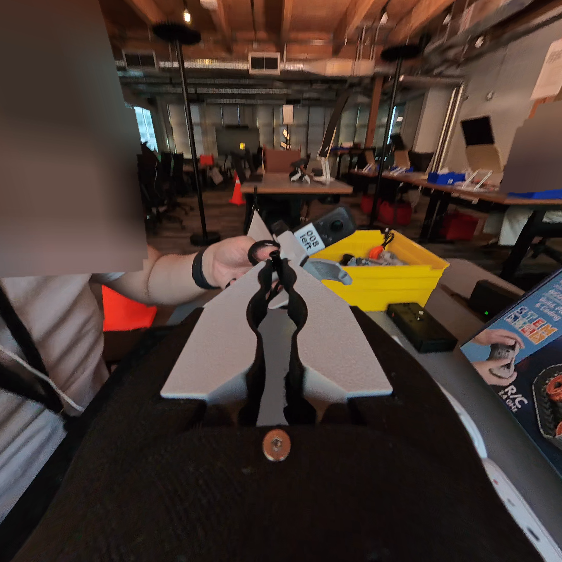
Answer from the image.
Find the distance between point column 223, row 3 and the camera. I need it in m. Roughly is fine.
4.33 m
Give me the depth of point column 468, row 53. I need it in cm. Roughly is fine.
452 cm
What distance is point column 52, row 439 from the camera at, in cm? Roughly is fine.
25 cm
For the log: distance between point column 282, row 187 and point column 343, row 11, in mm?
5669 mm
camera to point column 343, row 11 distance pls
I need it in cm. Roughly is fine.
462 cm
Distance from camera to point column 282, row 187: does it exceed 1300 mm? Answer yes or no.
yes
